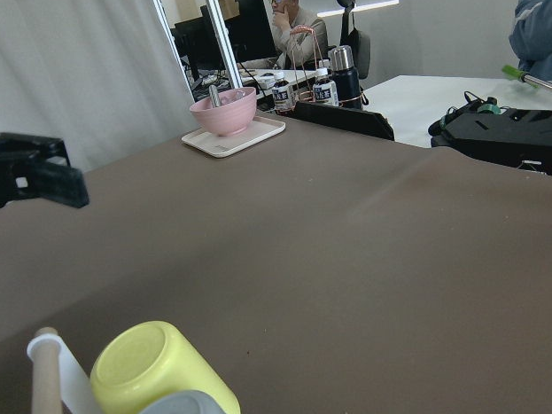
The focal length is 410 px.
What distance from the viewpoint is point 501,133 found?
68.8 cm

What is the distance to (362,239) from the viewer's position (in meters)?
0.56

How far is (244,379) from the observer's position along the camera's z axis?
409mm

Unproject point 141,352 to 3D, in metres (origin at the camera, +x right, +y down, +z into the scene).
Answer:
(-0.079, 0.086, 0.242)

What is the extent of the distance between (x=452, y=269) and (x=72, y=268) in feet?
2.00

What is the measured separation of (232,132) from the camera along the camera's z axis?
1.16m

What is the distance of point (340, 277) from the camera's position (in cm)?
50.8

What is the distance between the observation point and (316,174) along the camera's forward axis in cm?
79.5

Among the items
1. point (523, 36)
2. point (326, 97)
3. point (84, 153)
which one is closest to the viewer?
point (326, 97)

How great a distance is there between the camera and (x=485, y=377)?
0.34 metres

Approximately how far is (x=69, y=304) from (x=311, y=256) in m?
0.37

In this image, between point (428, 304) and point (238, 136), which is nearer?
point (428, 304)

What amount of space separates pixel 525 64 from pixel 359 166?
94.6cm

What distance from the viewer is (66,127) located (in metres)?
1.68

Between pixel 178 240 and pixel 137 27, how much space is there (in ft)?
4.45

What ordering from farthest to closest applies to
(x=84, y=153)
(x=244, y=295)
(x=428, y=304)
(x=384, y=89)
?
(x=84, y=153), (x=384, y=89), (x=244, y=295), (x=428, y=304)

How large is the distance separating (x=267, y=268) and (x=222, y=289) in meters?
0.07

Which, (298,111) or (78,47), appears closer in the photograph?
(298,111)

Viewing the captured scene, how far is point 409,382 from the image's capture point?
1.178 feet

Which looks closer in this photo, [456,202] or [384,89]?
[456,202]

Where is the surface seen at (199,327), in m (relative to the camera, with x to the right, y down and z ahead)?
(-0.092, 0.145, 0.494)

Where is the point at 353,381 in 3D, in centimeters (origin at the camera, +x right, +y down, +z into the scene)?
(7.1, 16.0, 37.4)

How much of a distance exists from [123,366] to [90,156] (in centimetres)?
170.5
